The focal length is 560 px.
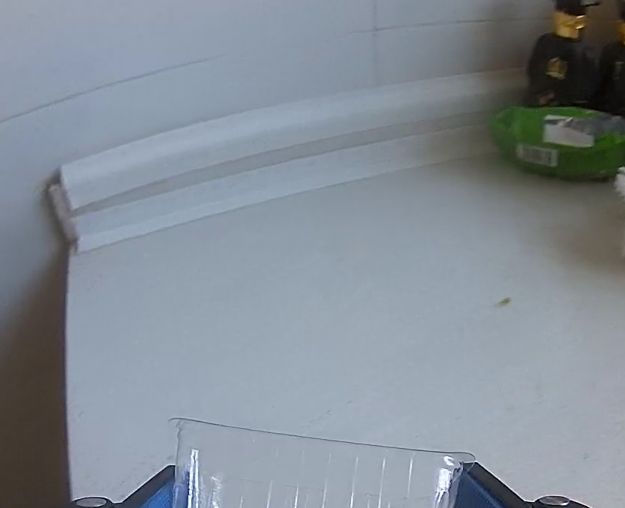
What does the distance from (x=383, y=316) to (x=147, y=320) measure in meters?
0.142

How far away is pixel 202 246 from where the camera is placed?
0.386m

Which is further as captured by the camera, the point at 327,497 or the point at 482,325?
the point at 482,325

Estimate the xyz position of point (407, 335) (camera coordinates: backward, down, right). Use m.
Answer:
(-0.305, 0.045, 0.053)

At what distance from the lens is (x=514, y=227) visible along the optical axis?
0.375 meters

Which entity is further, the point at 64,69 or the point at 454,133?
the point at 454,133

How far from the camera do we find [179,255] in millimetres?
380

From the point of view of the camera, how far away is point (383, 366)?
289mm

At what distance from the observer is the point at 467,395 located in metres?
0.271

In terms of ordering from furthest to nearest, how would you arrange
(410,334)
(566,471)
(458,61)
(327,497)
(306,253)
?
(458,61)
(306,253)
(410,334)
(566,471)
(327,497)

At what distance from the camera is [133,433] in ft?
0.878

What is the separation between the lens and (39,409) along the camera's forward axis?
0.510 m

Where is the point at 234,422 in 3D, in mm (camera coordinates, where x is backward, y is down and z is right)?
(-269, 83, -39)

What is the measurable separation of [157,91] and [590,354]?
32.9 centimetres

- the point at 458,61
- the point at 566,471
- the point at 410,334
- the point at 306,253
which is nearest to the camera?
the point at 566,471

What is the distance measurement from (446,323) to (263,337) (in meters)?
0.103

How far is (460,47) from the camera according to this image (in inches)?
16.68

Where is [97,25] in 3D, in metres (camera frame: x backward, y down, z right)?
(-0.338, -0.158, -0.143)

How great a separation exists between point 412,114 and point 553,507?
15.09 inches

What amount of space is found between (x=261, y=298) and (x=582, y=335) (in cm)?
19.2

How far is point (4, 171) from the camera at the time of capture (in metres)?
0.371

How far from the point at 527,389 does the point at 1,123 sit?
381mm

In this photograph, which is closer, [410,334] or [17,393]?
[410,334]
